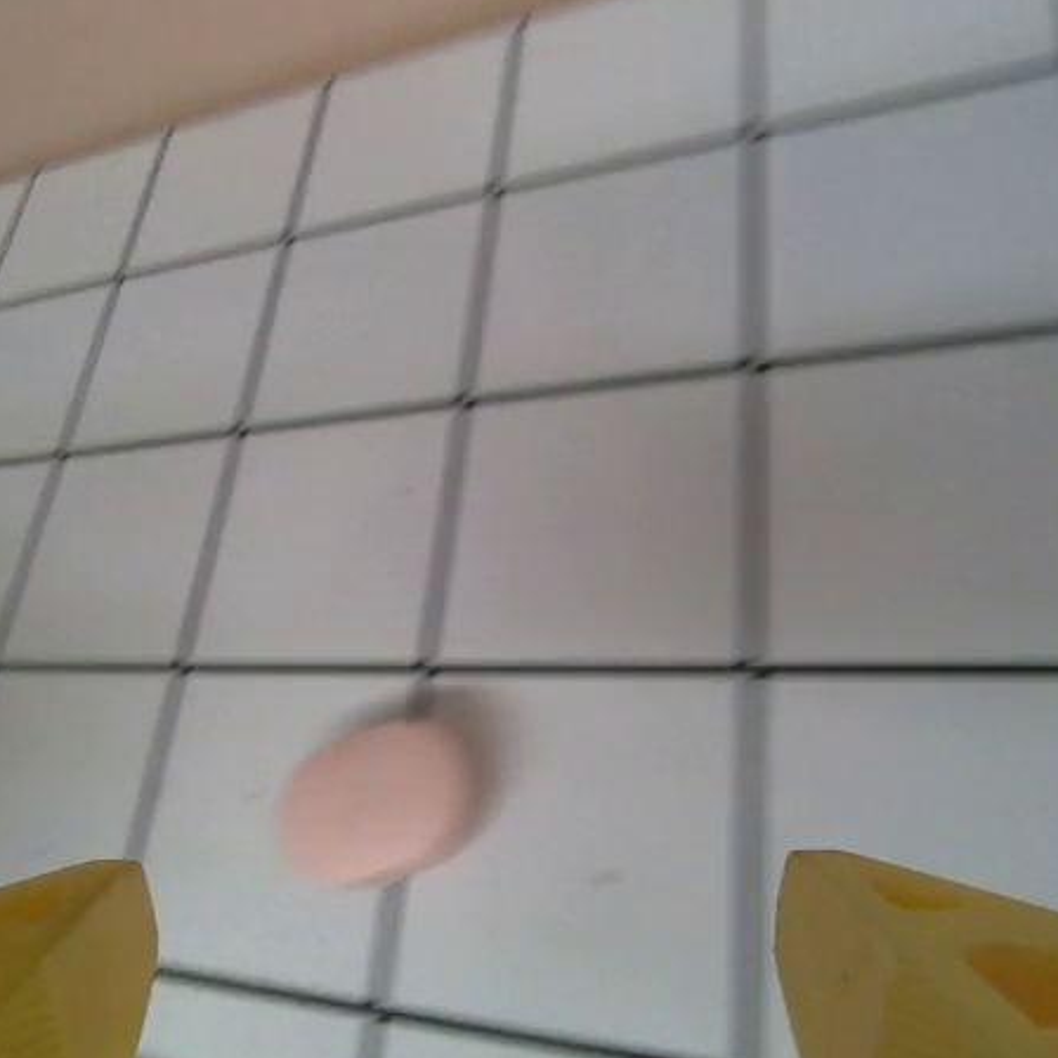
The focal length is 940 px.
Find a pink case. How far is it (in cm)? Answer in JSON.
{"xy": [376, 799], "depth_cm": 25.9}
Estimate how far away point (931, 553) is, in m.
0.249
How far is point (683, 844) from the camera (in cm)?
24.4
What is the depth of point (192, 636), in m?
0.343
